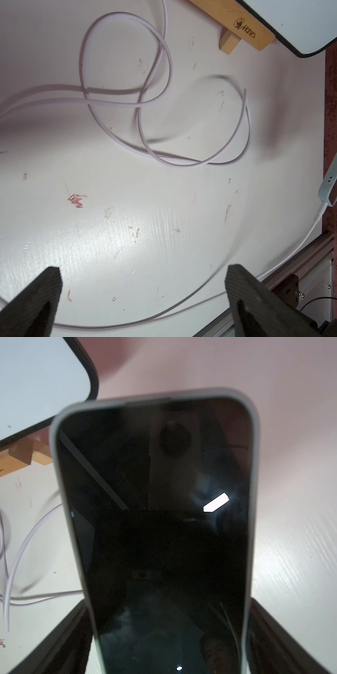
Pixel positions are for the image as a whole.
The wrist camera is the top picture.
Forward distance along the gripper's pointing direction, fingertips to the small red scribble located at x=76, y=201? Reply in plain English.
To be level with the small red scribble located at x=76, y=201, the gripper must still advance 3.7 inches.
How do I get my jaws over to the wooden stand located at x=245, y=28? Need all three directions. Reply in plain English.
I can touch the wooden stand located at x=245, y=28 with my fingertips by moving 4.4 inches right, 4.7 inches up and 7.6 inches forward.
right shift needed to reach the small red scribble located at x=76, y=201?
No
